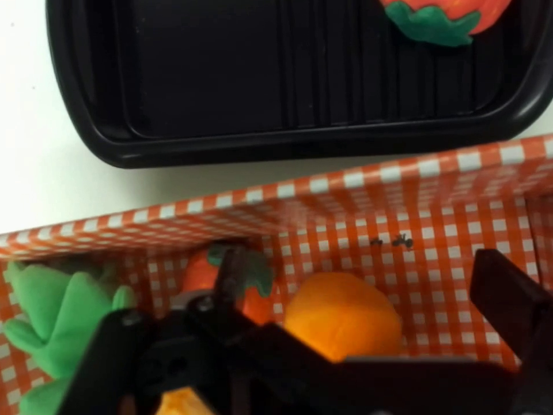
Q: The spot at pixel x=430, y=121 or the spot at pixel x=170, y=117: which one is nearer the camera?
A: the spot at pixel x=430, y=121
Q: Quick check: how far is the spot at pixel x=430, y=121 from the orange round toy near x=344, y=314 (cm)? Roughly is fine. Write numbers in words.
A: nine centimetres
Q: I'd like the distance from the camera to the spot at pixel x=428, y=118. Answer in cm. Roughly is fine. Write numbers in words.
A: twenty centimetres
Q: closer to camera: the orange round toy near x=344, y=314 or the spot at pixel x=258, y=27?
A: the orange round toy near x=344, y=314
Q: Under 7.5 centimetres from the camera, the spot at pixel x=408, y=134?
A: nope
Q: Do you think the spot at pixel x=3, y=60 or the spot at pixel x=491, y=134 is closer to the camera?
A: the spot at pixel x=491, y=134
